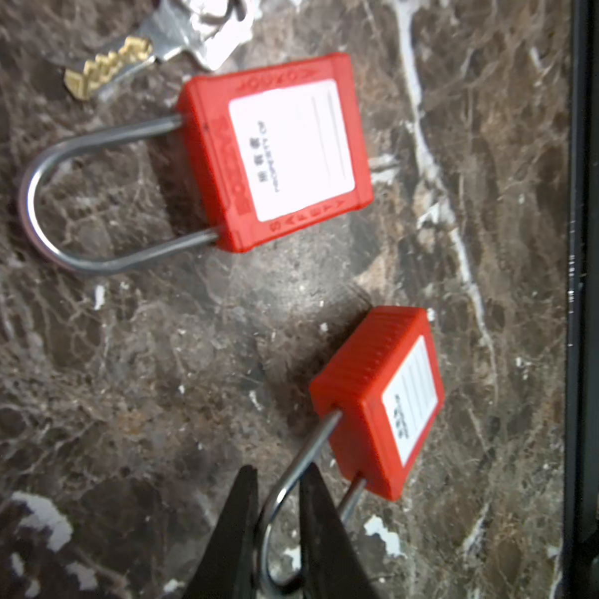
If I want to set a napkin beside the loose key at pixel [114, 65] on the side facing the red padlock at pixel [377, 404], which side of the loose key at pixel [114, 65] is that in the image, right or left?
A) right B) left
A) right
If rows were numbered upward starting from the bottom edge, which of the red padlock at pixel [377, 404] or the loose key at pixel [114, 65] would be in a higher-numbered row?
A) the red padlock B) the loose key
B) the loose key
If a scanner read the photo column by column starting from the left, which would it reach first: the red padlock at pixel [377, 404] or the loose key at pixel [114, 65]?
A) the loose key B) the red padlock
A) the loose key
